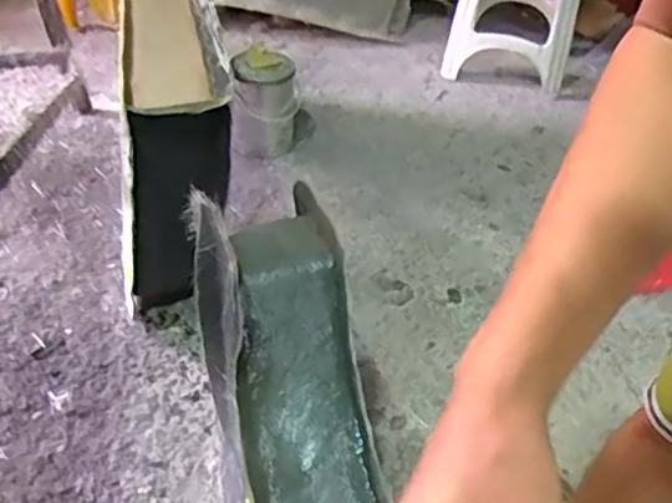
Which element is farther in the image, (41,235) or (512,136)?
(512,136)

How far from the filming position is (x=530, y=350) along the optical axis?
29.1 centimetres

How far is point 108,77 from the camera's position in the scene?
1731mm

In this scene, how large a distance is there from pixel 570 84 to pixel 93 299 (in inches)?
60.46

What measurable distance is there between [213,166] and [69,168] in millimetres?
524

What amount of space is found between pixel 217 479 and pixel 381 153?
3.202ft

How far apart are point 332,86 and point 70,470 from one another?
1.282m

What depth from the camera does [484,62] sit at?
2.099 m

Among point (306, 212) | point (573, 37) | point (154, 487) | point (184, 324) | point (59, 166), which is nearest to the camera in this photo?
point (306, 212)

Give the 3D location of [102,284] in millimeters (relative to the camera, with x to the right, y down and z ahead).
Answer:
(-436, 62, 1324)

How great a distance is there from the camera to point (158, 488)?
1072 millimetres

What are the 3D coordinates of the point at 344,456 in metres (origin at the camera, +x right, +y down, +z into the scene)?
(0.009, 0.240, 0.831)

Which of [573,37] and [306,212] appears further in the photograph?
[573,37]

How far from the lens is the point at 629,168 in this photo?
0.328m

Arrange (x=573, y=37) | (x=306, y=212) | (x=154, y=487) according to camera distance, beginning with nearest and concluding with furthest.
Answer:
(x=306, y=212) → (x=154, y=487) → (x=573, y=37)

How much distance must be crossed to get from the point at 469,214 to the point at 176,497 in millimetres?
903

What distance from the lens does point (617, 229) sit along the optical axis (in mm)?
319

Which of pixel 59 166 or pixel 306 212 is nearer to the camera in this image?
pixel 306 212

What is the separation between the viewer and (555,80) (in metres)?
2.093

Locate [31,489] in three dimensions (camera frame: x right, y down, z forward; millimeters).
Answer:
(-448, 351, 1045)

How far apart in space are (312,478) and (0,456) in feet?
1.776

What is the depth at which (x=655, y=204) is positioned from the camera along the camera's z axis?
32.9 centimetres

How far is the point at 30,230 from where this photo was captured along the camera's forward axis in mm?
1388
